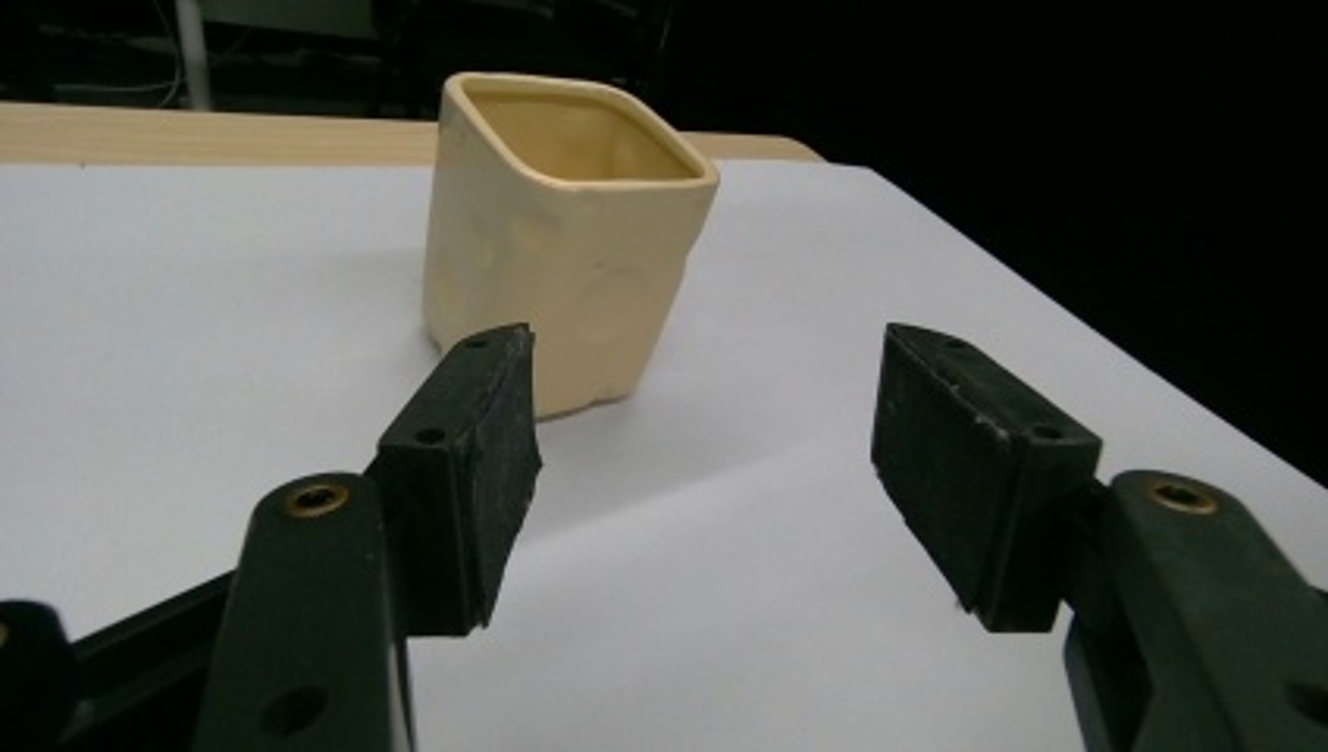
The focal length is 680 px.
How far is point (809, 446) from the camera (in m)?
0.321
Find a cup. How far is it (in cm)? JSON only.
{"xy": [549, 245], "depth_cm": 21.6}
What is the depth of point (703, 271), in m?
0.414
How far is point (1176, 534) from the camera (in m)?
0.065
